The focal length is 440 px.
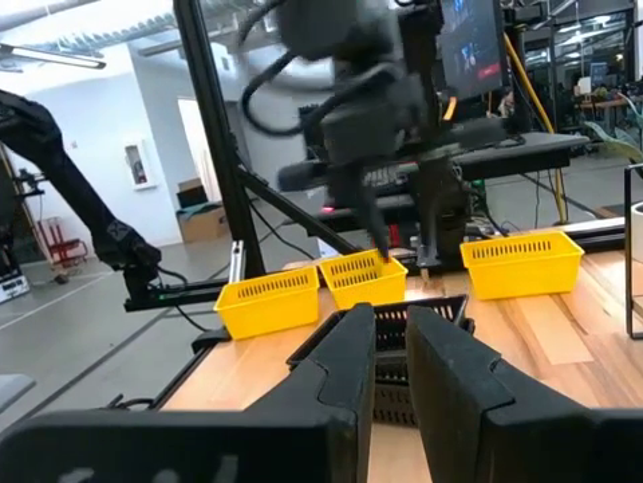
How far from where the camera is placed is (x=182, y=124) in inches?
217.03

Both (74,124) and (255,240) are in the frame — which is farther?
(74,124)

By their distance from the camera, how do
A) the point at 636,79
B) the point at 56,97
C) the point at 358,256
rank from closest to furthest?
the point at 358,256 < the point at 636,79 < the point at 56,97

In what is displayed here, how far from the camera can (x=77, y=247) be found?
4.82 m

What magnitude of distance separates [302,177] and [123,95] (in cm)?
562.8

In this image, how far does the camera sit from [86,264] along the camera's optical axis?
193.12 inches

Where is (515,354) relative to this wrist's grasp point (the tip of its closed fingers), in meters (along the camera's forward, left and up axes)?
(0.351, -0.193, -0.105)

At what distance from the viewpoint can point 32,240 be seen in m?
4.65

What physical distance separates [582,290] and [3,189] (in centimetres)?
503.6

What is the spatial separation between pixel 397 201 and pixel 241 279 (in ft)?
1.76

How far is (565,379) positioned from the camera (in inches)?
15.71

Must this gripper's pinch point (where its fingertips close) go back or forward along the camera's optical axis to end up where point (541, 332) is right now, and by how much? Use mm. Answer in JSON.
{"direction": "forward", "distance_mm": 380}

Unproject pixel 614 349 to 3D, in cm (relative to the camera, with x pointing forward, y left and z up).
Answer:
(42.5, -30.4, -11.2)

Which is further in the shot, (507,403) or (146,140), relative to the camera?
(146,140)

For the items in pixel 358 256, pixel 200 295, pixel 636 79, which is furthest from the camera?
pixel 636 79

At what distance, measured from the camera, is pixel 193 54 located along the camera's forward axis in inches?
29.70

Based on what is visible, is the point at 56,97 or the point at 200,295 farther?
the point at 56,97

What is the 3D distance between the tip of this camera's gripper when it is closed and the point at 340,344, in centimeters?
3.1

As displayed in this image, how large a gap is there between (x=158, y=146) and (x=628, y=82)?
513.0 cm

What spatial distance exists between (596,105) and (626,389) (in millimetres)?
4585

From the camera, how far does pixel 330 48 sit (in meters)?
0.29

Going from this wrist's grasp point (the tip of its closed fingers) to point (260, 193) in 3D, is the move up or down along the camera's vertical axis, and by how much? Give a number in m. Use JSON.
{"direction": "up", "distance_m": 0.105}

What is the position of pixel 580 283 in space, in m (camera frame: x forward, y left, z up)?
(0.590, -0.370, -0.060)

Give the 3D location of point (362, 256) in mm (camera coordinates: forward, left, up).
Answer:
(760, -73, -27)

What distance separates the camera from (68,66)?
16.561ft

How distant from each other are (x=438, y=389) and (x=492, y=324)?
1.661 feet

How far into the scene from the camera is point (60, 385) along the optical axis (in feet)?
8.51
